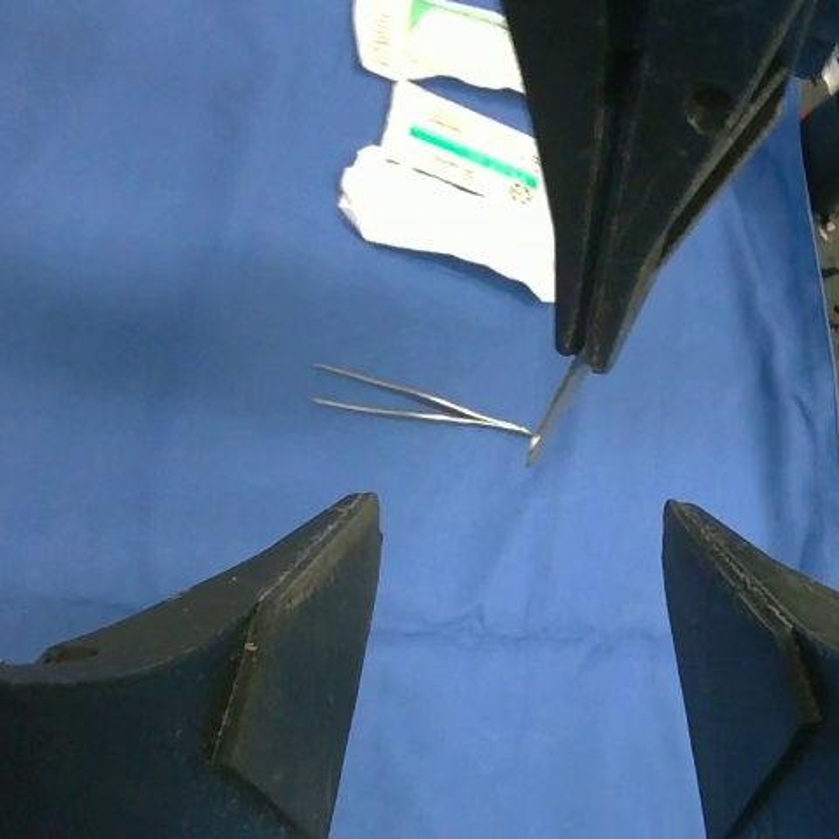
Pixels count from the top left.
fingers to the cloth @ (107,271) forward along the tool axis (m)	0.15
the cloth @ (107,271) L/R of the fingertips	left
